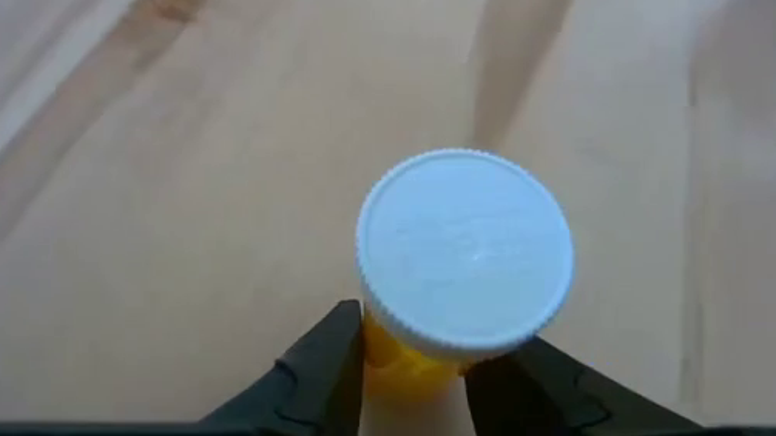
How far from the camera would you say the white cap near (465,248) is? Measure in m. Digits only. 0.066
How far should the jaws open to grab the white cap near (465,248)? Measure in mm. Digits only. 29
